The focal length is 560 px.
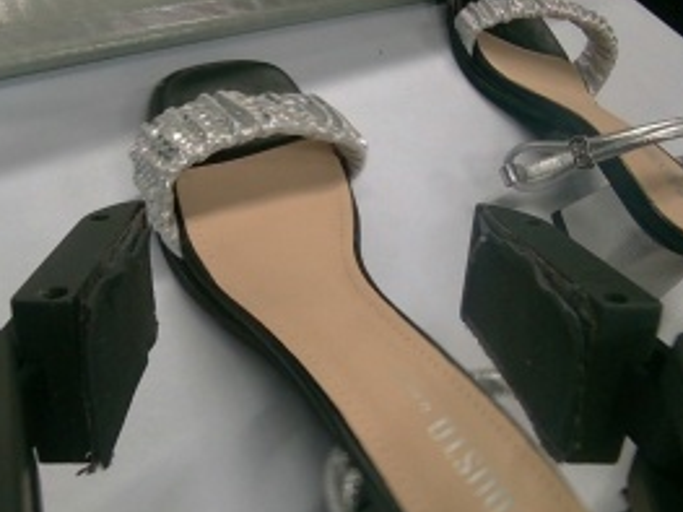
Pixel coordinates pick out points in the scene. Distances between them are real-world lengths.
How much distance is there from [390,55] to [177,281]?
211mm

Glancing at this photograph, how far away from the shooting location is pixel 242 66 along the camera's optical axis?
264 millimetres

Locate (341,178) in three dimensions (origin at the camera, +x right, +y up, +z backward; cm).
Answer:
(-0.1, 3.2, -23.3)

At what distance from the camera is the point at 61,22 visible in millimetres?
241

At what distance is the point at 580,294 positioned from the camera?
0.08m

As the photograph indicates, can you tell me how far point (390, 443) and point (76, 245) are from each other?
114mm

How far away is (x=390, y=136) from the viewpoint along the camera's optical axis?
0.980ft

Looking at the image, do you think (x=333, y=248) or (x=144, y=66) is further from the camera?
(x=144, y=66)

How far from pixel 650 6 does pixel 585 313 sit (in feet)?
2.09

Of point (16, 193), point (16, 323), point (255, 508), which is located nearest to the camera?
point (16, 323)

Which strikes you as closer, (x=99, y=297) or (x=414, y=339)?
(x=99, y=297)

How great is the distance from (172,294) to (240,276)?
2.6 cm

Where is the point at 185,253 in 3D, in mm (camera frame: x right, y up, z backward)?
(-55, 1, -195)

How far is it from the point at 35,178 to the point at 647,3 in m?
0.61

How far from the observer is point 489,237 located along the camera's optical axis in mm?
101

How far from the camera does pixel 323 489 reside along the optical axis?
18.4 centimetres

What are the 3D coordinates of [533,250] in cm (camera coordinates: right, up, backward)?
(2.9, 0.1, -9.1)

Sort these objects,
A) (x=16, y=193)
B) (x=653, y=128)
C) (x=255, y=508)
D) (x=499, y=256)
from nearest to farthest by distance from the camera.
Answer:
1. (x=499, y=256)
2. (x=255, y=508)
3. (x=16, y=193)
4. (x=653, y=128)

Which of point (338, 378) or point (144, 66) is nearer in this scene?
point (338, 378)

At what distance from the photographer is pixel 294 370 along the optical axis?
0.590 ft

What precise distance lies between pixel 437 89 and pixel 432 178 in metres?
0.08

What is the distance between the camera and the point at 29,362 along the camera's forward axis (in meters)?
0.07

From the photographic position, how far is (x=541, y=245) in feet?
0.30
